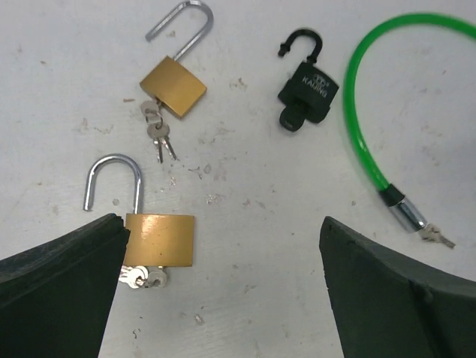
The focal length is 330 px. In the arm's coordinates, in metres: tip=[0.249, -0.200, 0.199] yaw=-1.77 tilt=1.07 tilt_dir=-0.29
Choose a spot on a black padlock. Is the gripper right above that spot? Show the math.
Black padlock: at (308, 92)
Spot straight below the gripper: (197, 232)
Gap right in the image: about 0.113 m
Gap up in the image: about 0.150 m
Image right, in the arm's axes = (cos(yaw), sin(yaw)) = (cos(-1.77), sin(-1.77)) = (-0.198, -0.980)
Image up, in the arm's axes = (-sin(yaw), cos(yaw)) = (0.980, -0.198)
Move = gap right * image right + gap up * image up = 0.113 * (-0.198, -0.980) + 0.150 * (0.980, -0.198) = (0.125, -0.140) m
Goal = tip + move = (0.249, -0.200) + (0.125, -0.140) = (0.374, -0.340) m
Length of the move = sqrt(0.125^2 + (-0.140)^2) = 0.188 m
Lined up (within 0.02 m)? 0.188 >= 0.02, so no
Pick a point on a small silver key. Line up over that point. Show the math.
Small silver key: at (158, 129)
Spot straight below the gripper: (197, 232)
Gap right in the image: about -0.045 m
Gap up in the image: about 0.108 m
Image right, in the arm's axes = (cos(yaw), sin(yaw)) = (cos(-1.77), sin(-1.77)) = (-0.198, -0.980)
Image up, in the arm's axes = (-sin(yaw), cos(yaw)) = (0.980, -0.198)
Move = gap right * image right + gap up * image up = -0.045 * (-0.198, -0.980) + 0.108 * (0.980, -0.198) = (0.115, 0.023) m
Goal = tip + move = (0.249, -0.200) + (0.115, 0.023) = (0.364, -0.177) m
Length of the move = sqrt(0.115^2 + 0.023^2) = 0.117 m
Already lined up (within 0.02 m)? 0.117 >= 0.02, so no
